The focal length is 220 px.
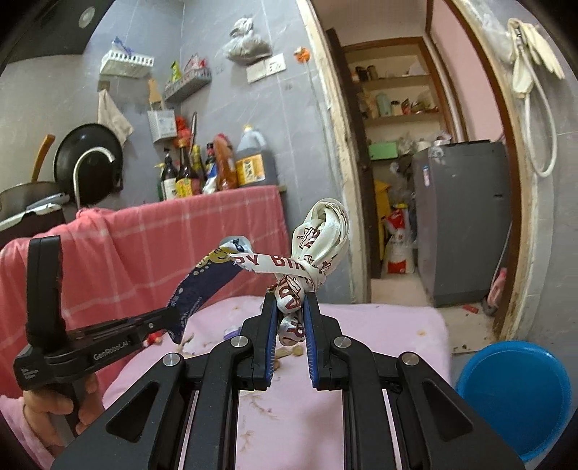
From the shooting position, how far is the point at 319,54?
600 millimetres

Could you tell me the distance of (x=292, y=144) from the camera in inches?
29.25

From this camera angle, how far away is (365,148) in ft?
4.607

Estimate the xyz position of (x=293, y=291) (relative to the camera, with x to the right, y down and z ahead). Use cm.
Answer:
(0.4, 2.8, 12.0)

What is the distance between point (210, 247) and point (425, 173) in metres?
1.074

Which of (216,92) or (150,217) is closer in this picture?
(150,217)

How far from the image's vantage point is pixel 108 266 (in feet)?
0.859

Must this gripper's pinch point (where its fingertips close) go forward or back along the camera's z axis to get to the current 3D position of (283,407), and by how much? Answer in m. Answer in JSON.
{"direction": "forward", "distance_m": 0.052}

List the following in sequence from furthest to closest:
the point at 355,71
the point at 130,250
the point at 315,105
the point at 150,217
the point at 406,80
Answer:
the point at 355,71 → the point at 406,80 → the point at 315,105 → the point at 150,217 → the point at 130,250

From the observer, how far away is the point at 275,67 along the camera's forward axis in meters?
0.668

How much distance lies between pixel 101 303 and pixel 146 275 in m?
0.105

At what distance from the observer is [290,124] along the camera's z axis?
72.3cm

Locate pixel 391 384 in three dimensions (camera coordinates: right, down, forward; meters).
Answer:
(0.037, 0.050, 0.060)

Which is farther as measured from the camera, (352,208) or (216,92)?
(216,92)

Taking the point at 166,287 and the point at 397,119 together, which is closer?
the point at 166,287

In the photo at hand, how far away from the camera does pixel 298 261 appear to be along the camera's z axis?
0.140 meters

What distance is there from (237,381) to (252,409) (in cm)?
17.5

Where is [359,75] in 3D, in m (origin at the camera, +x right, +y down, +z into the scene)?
(0.676, -1.539, 1.562)

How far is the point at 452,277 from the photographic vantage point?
2.994 ft

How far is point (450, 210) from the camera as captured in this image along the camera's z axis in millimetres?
843

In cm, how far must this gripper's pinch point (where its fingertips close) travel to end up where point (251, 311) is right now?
30.4

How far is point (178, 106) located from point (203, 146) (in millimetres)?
324

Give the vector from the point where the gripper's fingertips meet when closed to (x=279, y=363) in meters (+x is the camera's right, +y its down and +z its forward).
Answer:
(-0.010, 0.124, 0.133)

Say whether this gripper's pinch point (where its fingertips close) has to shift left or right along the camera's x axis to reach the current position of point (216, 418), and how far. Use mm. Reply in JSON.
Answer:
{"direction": "left", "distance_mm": 19}

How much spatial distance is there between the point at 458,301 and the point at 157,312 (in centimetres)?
133.5

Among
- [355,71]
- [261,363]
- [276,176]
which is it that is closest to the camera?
[261,363]

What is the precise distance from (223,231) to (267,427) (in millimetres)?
426
